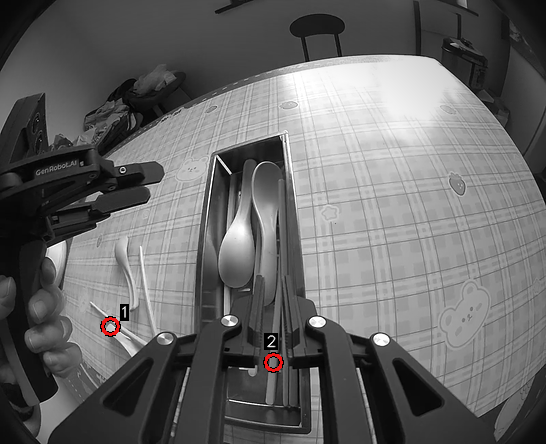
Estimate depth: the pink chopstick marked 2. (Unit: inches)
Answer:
6.2 inches
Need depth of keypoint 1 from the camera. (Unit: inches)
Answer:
8.9 inches
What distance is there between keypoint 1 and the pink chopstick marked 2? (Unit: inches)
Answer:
10.3 inches
